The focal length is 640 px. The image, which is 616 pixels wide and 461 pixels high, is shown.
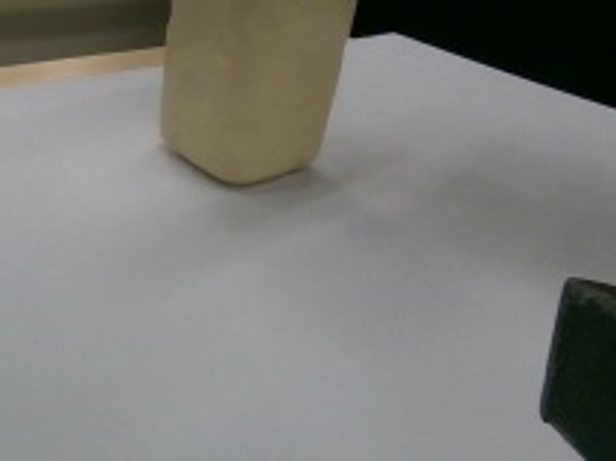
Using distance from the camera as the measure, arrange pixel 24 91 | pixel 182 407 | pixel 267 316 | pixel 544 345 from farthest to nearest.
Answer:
pixel 24 91
pixel 544 345
pixel 267 316
pixel 182 407

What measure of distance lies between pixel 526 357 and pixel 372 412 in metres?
0.086

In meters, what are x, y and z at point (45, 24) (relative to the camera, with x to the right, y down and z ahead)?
(-0.679, -0.538, 1.579)

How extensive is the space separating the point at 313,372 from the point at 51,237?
139 millimetres

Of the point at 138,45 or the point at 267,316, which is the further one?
the point at 138,45

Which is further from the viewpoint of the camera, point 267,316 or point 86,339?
point 267,316

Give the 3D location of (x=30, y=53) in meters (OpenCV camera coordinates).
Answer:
(-0.724, -0.468, 1.586)

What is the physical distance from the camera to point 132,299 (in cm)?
26.3

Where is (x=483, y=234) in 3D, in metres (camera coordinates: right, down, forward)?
(0.096, 0.003, 0.380)

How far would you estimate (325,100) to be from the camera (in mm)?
377

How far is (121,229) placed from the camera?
0.306 m

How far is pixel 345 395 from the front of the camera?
243mm

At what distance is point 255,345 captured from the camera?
0.838ft

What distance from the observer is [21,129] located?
377 mm

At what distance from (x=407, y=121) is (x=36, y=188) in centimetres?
29.9

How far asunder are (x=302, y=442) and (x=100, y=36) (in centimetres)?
173.7

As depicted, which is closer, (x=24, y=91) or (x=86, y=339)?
(x=86, y=339)

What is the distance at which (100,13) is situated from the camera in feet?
5.572

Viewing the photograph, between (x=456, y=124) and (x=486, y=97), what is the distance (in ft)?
0.295

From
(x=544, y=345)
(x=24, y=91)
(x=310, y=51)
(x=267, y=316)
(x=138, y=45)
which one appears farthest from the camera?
(x=138, y=45)

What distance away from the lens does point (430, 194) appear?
41.2 cm

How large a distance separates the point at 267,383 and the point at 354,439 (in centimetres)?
3.7

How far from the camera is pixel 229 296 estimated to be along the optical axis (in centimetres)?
27.9
